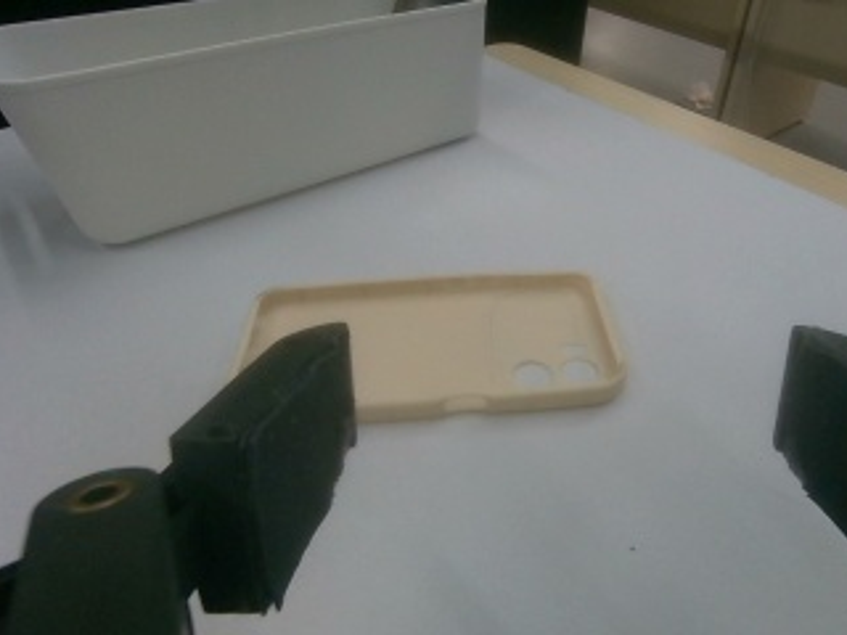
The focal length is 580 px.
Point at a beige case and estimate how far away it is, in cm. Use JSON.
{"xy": [416, 337], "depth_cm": 26.8}
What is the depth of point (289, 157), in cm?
34.4
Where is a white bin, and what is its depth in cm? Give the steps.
Location: (258, 120)
Edge pixels: (20, 139), (480, 80)
Apparent size = √((480 - 20)² + (139 - 80)²) = 464 px
Real size ≈ 25.6 cm
Distance = focal length · real size / apparent size = 580 · 25.6 / 464 = 32.0 cm
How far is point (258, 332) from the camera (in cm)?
26.8
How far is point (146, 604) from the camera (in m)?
0.045
